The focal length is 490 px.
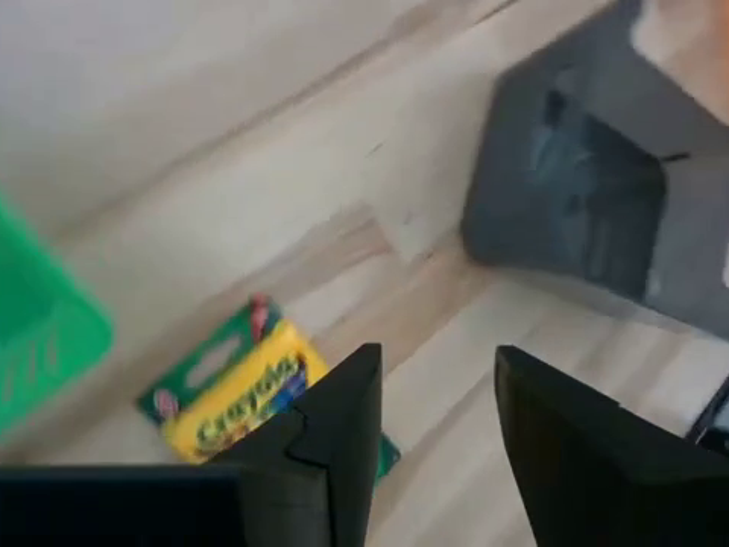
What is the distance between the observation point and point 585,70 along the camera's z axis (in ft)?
0.94

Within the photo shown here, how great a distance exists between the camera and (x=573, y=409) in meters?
0.07

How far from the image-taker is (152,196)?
213mm

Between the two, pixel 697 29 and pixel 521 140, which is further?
pixel 697 29

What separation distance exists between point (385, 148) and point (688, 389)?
377mm

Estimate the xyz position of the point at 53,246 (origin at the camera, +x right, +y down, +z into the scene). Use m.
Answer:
(-0.120, -0.010, 0.196)

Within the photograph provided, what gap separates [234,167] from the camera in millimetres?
228

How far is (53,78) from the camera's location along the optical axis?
7.63 inches

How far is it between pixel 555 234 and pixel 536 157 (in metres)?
0.05

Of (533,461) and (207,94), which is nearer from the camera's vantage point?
(533,461)

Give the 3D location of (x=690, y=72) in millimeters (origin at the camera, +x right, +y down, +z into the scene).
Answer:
(272, -168, 391)

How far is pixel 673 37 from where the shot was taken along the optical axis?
1.240 ft

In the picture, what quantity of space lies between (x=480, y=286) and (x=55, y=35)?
0.790ft

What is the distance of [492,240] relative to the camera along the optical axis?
286mm

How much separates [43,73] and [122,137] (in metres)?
0.03

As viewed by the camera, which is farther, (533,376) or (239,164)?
(239,164)

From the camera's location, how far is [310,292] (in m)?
0.25
